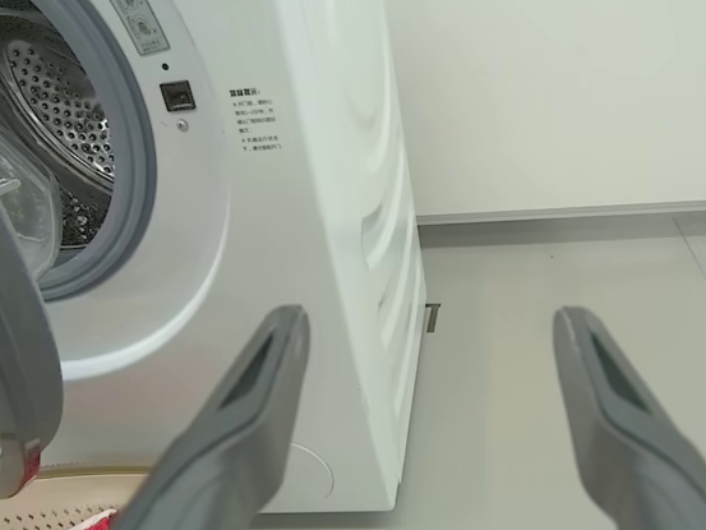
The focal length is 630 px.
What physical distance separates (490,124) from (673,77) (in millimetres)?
287

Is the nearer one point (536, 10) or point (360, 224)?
point (360, 224)

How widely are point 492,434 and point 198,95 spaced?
513mm

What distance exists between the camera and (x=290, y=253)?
0.511 metres

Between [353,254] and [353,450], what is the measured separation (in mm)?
196

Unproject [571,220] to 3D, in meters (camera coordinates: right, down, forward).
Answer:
(0.439, -0.092, 1.233)

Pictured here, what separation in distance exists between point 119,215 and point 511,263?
0.764 metres

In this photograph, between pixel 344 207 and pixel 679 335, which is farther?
pixel 679 335

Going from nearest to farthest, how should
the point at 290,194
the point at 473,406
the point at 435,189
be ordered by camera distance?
the point at 290,194
the point at 473,406
the point at 435,189

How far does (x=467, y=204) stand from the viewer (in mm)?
1107

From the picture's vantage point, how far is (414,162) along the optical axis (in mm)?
1084

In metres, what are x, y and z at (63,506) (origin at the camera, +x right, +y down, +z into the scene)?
(-0.286, 0.238, 0.616)

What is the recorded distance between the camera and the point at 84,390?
0.604 m

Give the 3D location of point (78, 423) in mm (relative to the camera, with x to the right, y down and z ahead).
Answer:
(-271, 157, 626)

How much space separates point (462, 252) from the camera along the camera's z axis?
1200mm

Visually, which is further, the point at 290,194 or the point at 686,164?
the point at 686,164

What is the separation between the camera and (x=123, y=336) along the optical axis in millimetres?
590

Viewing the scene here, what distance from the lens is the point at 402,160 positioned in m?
0.907

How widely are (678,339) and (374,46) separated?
567 mm

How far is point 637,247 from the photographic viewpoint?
108.6 centimetres

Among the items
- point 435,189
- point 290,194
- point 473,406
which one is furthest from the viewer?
point 435,189

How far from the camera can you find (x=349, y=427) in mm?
590

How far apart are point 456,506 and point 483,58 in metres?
0.676
